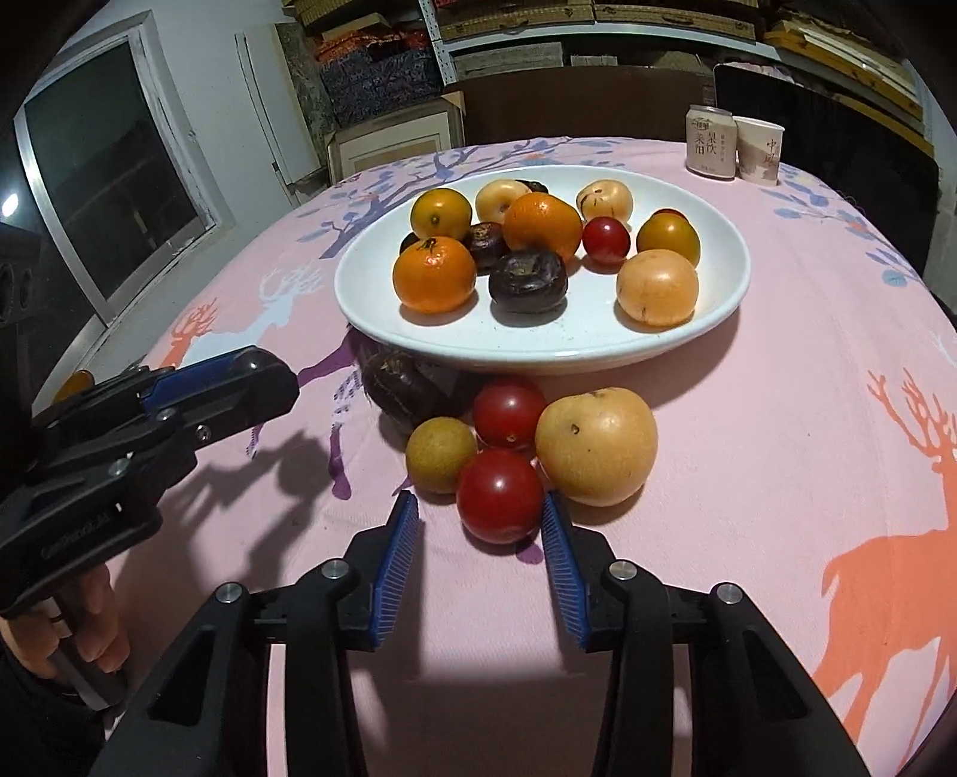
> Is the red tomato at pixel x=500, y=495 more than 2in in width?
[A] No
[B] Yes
[A]
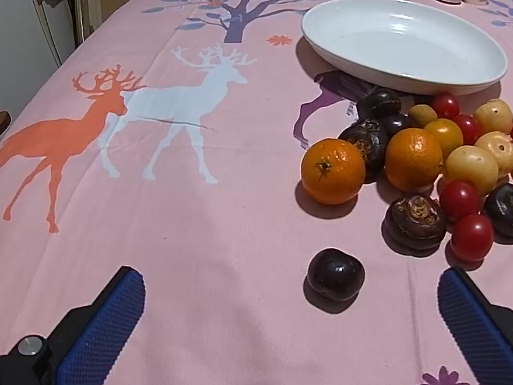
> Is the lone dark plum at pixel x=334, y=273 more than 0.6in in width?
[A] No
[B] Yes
[B]
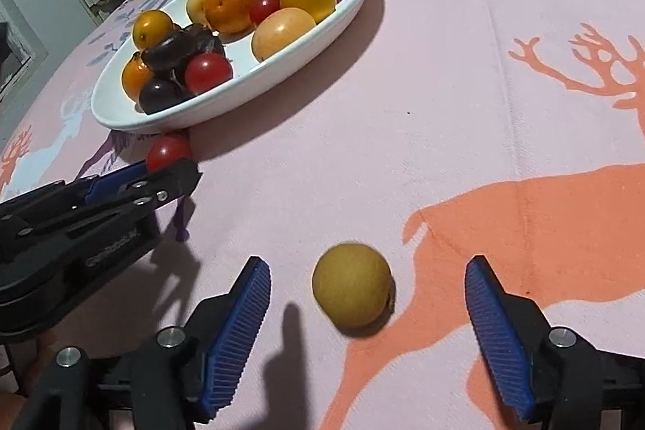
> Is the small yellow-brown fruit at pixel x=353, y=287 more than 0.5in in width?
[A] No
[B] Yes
[B]
